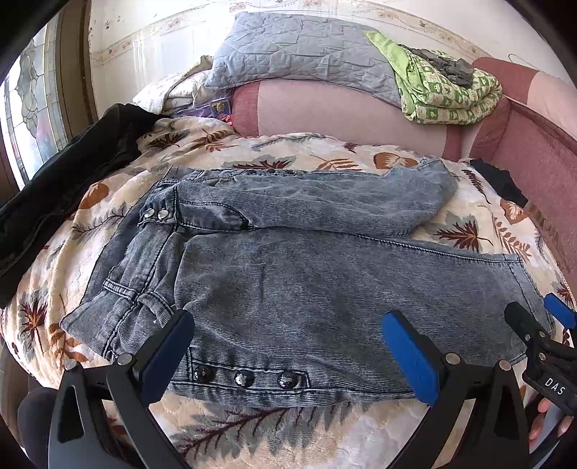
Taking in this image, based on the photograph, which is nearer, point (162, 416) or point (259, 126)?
point (162, 416)

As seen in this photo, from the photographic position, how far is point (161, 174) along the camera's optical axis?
1.149ft

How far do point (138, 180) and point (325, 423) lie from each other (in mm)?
427

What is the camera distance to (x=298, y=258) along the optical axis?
0.739ft

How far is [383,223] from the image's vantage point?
0.25m

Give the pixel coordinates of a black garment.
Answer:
(65, 187)

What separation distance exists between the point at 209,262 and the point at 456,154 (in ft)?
2.71

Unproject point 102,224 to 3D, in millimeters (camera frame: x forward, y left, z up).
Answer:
(265, 299, 39)

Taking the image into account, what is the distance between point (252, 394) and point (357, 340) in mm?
91

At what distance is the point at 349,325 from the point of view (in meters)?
0.17

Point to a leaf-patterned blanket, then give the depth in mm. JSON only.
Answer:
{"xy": [324, 151], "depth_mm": 467}

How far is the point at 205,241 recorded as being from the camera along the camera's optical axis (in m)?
0.23

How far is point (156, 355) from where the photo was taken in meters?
0.07

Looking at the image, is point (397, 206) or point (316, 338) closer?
point (316, 338)

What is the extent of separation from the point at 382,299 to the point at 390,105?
23.51 inches

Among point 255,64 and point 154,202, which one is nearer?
point 154,202

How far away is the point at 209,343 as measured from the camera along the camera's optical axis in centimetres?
15.0

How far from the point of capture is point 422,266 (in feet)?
0.76

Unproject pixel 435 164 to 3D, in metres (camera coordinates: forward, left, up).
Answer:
(0.354, -0.301, 0.171)
